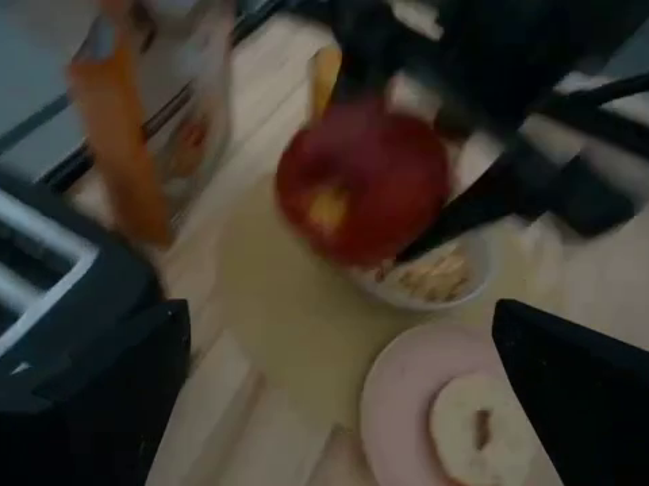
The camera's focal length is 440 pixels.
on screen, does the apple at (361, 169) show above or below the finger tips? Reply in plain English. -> The apple at (361, 169) appears above the finger tips in the 2D image.
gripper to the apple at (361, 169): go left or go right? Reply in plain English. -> With the gripper as reference, the apple at (361, 169) sits to the right.
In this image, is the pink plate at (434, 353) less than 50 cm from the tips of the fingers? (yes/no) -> Yes.
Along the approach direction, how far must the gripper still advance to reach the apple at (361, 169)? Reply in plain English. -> The axial distance from the jaws to the apple at (361, 169) is 12.1 cm.
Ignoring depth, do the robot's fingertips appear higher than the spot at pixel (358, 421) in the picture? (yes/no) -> Yes.
